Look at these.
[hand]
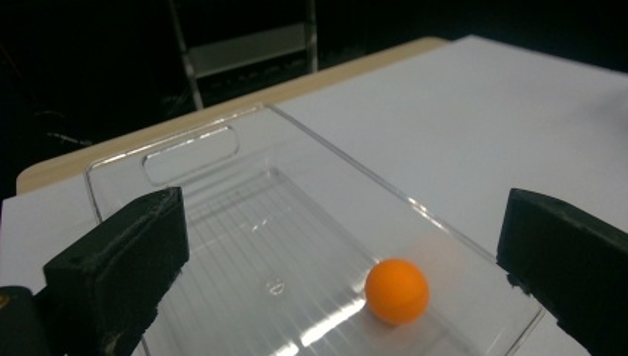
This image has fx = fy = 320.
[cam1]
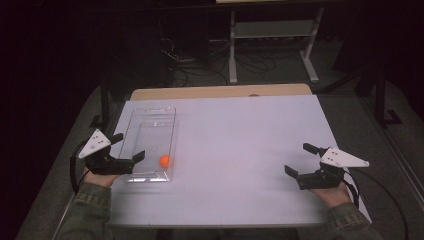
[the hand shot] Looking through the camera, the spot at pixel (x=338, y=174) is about 35 centimetres away.
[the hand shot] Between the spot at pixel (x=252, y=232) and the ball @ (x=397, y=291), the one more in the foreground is the ball @ (x=397, y=291).
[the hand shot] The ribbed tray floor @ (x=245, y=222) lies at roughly 29 centimetres from the camera.
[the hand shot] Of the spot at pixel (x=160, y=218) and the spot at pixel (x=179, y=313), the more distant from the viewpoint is the spot at pixel (x=179, y=313).
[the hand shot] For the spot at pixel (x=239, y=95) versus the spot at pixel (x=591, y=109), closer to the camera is the spot at pixel (x=591, y=109).
